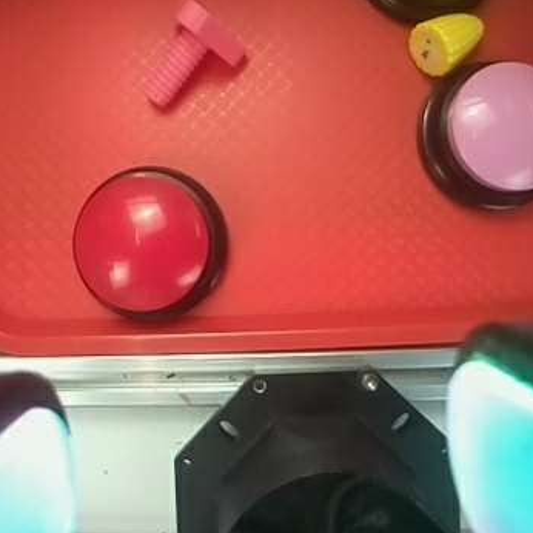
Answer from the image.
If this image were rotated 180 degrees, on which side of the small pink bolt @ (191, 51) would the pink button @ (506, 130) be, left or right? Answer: Left.
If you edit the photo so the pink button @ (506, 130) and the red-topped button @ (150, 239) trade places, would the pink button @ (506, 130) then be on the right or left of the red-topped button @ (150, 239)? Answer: Left.
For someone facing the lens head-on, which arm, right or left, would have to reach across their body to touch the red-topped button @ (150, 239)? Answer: Left.
